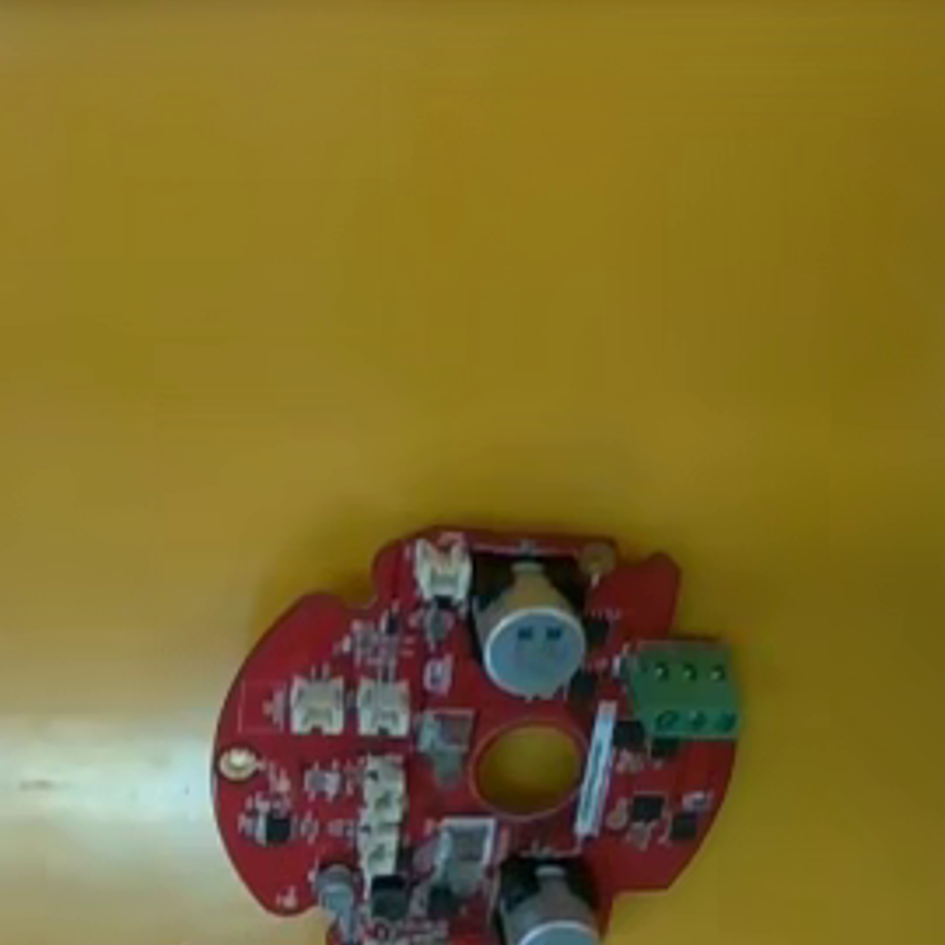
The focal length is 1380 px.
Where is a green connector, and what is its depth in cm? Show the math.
Pixel: (680, 691)
Edges: (628, 691), (736, 691)
Size in pixels = 736 − 628 = 108 px
Actual size ≈ 1.8 cm
Depth = focal length × actual size ÷ size in pixels = 1380 × 1.8 ÷ 108 = 23.0 cm
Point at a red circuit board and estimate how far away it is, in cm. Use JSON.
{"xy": [376, 747], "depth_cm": 23.0}
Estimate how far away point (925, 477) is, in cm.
22.9
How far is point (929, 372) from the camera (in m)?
0.223
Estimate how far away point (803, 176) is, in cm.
21.1
